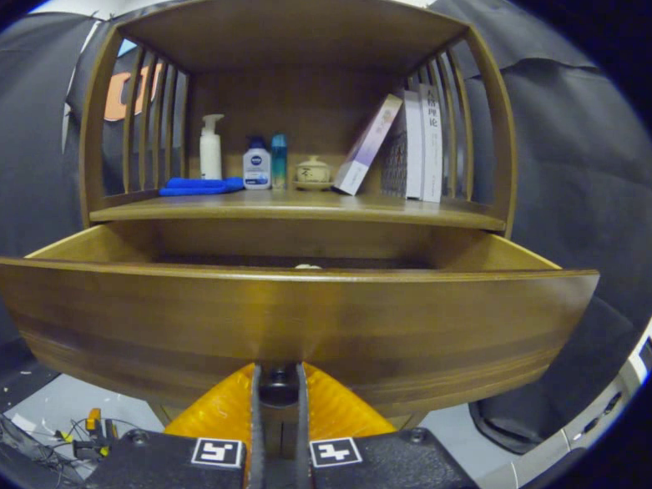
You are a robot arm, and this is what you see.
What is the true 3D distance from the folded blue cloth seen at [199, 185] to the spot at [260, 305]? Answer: 16.0 inches
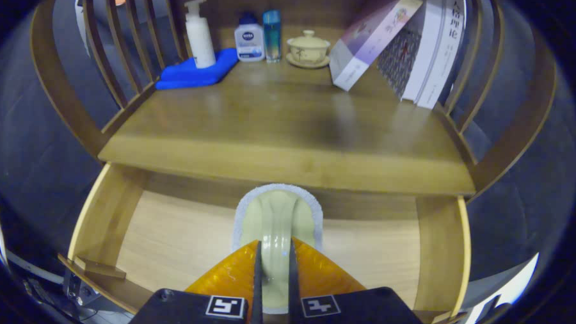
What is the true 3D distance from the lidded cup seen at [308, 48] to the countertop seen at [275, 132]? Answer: 8.3 inches
